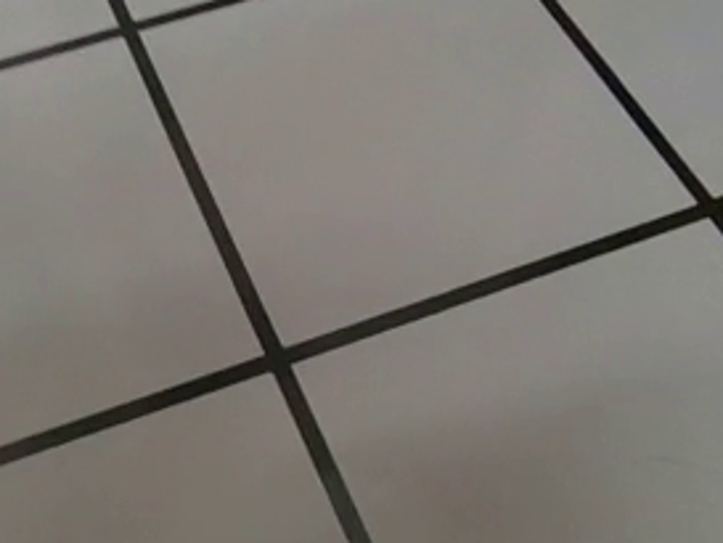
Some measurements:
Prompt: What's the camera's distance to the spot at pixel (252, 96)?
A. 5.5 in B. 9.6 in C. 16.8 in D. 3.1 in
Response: B

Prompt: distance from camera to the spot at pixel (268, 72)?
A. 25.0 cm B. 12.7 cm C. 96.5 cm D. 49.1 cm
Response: A

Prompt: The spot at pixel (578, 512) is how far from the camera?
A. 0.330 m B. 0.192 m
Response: B

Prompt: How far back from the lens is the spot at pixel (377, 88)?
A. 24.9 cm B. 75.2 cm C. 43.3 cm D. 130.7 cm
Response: A

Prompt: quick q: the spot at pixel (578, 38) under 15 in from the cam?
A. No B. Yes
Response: B

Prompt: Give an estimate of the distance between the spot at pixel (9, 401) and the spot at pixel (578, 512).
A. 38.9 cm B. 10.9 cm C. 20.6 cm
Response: B

